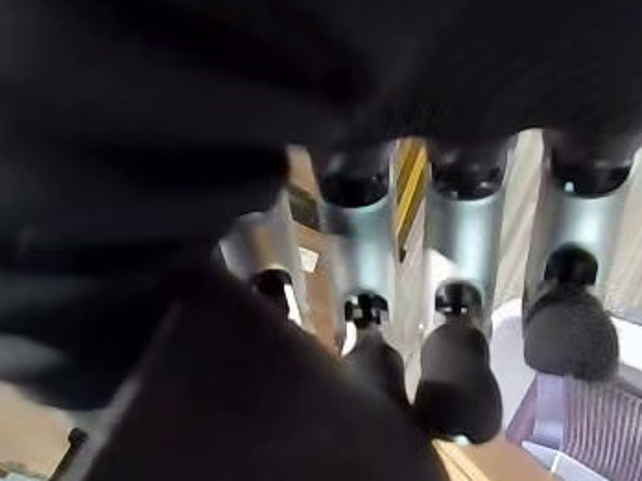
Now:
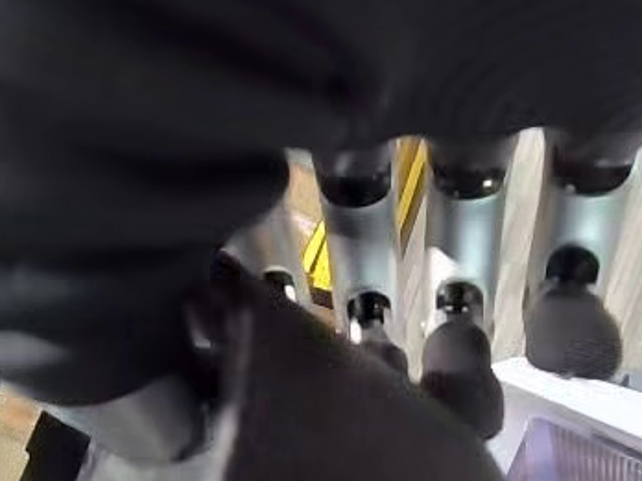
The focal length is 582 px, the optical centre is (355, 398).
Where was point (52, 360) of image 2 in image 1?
on the gripper
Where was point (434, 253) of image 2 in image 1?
on the gripper
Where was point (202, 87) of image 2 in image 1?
on the gripper
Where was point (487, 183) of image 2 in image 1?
on the gripper
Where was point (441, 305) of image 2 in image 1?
on the gripper
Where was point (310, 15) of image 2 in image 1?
on the gripper
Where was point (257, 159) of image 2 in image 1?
on the gripper
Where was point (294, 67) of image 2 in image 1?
on the gripper
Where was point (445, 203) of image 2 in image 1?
on the gripper
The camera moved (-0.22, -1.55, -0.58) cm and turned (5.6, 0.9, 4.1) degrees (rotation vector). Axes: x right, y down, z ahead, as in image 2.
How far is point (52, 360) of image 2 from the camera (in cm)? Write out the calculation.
In image 1: it moves with the camera, so can't triangulate
Depth by eye ≈ 6.7 cm
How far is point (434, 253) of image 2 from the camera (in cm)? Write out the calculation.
In image 1: it moves with the camera, so can't triangulate
Depth by eye ≈ 13.3 cm
